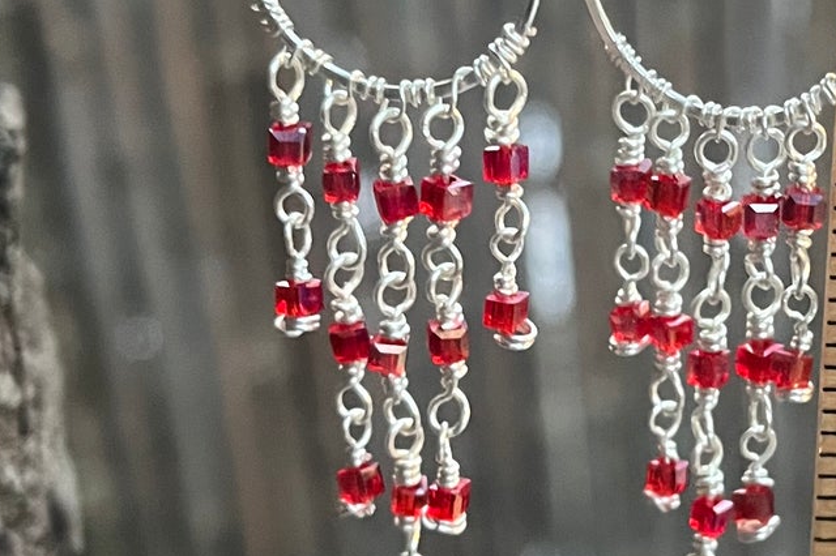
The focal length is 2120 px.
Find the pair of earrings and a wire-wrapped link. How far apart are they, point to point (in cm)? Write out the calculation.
Pair of earrings: at (655, 114), depth ≈ 13.3 cm
Wire-wrapped link: at (508, 206), depth ≈ 13.7 cm
Offset across the image ≈ 1.1 cm
Depth offset = 13.7 − 13.3 = 0.4 cm
Straight-line distance = √(offset across the image² + depth offset²) = √(1.1² + 0.4²) = 1.2 cm
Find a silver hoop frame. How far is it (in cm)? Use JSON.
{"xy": [687, 98], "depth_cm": 13.1}
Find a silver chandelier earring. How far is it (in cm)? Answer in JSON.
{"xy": [392, 114], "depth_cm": 13.0}
